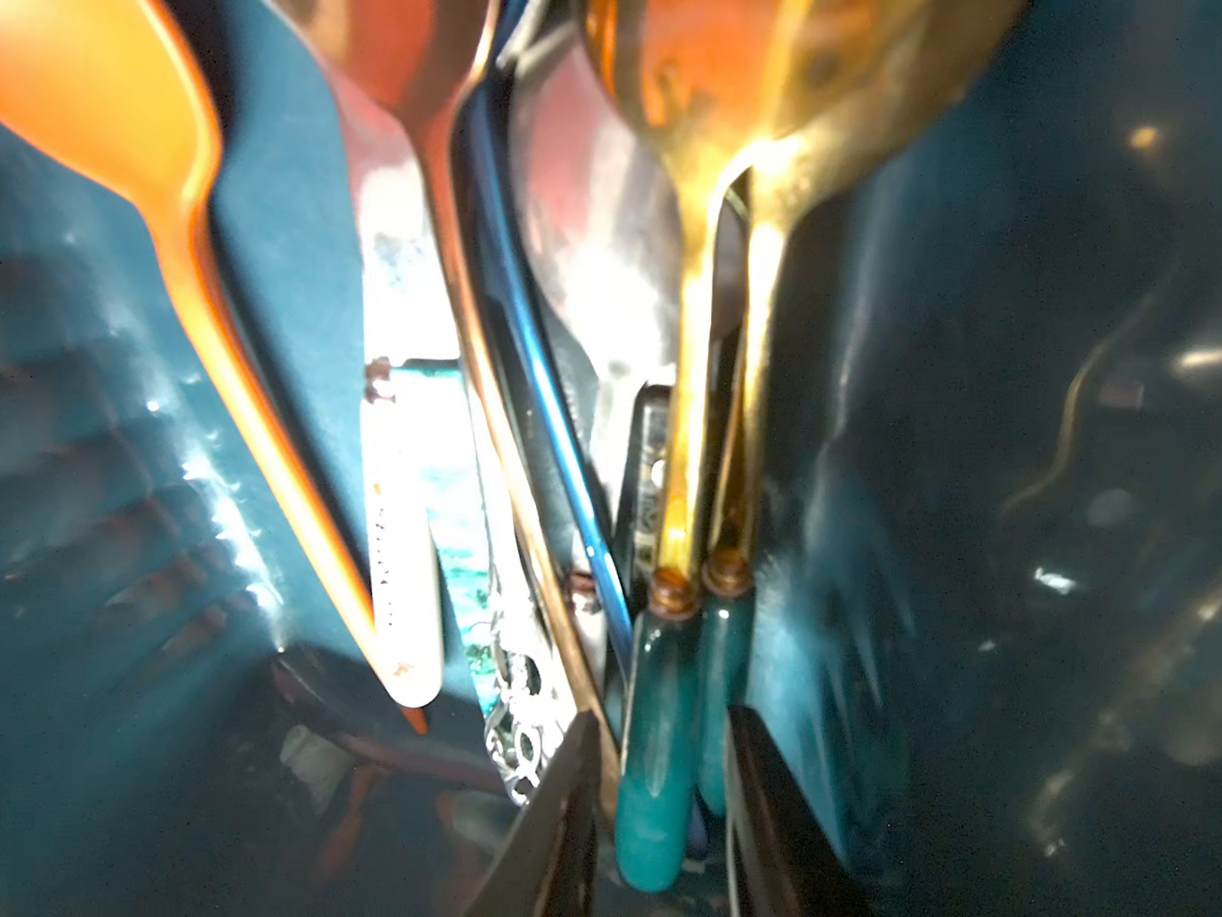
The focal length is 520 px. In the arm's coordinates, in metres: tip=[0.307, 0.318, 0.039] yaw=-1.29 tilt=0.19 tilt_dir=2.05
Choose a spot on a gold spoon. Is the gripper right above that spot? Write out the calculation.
Gold spoon: at (652, 754)
Spot straight below the gripper: (664, 742)
Gap right in the picture ≈ -0.002 m
Gap up in the picture ≈ 0.002 m
Picture right, in the arm's axes = (cos(yaw), sin(yaw)) = (cos(-1.29), sin(-1.29)) = (0.277, -0.961)
Picture up, in the arm's axes = (-sin(yaw), cos(yaw)) = (0.961, 0.277)
Move = gap right * picture right + gap up * picture up = -0.002 * (0.277, -0.961) + 0.002 * (0.961, 0.277) = (0.001, 0.002) m
Goal = tip + move = (0.307, 0.318) + (0.001, 0.002) = (0.308, 0.320) m
Length of the move = sqrt(0.001^2 + 0.002^2) = 0.002 m
Lined up (within 0.02 m)? 0.002 < 0.02, so yes
